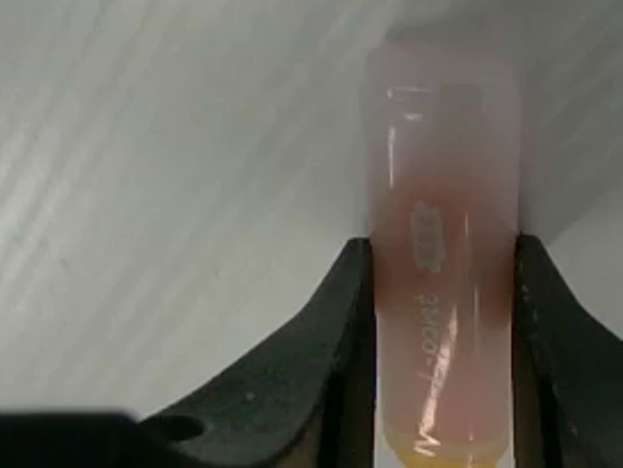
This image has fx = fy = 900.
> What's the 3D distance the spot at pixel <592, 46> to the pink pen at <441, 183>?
about 3.1 centimeters
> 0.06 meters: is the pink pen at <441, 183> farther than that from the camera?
yes
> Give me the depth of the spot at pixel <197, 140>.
about 15.0 centimeters
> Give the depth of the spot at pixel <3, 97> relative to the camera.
about 15.2 centimeters
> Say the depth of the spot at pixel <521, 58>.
about 12.8 centimeters
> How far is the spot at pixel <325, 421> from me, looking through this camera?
about 8.6 centimeters
